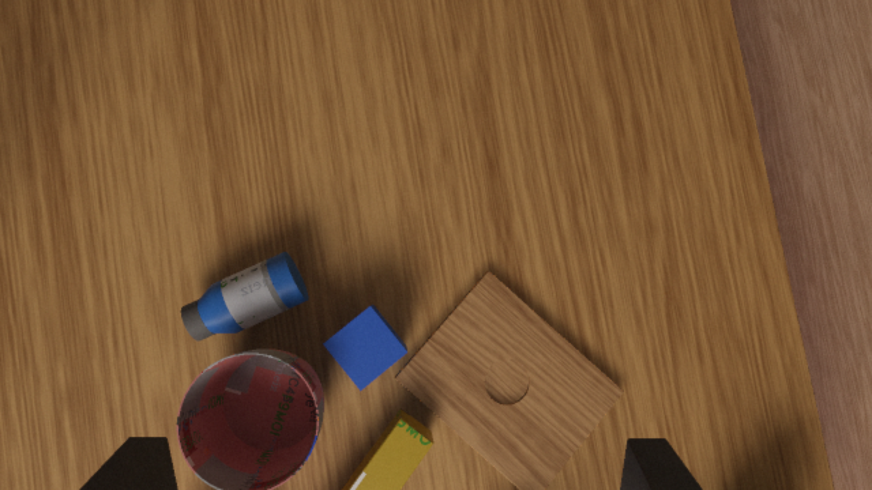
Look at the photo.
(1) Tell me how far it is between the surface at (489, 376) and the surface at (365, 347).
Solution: 4 inches
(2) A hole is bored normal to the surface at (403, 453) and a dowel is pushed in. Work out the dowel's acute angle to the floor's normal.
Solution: 0 deg
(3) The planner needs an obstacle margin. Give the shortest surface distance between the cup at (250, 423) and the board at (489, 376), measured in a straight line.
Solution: 2 inches
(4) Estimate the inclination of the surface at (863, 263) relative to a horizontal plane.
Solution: 90 deg
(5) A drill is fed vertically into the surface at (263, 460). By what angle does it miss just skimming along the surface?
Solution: 8 deg
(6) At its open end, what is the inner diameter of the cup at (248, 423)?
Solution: 4 inches
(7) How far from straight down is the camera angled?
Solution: 6 deg
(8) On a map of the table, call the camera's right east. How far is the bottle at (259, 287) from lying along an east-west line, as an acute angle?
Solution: 25 deg
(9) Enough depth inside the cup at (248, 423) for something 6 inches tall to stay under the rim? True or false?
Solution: false
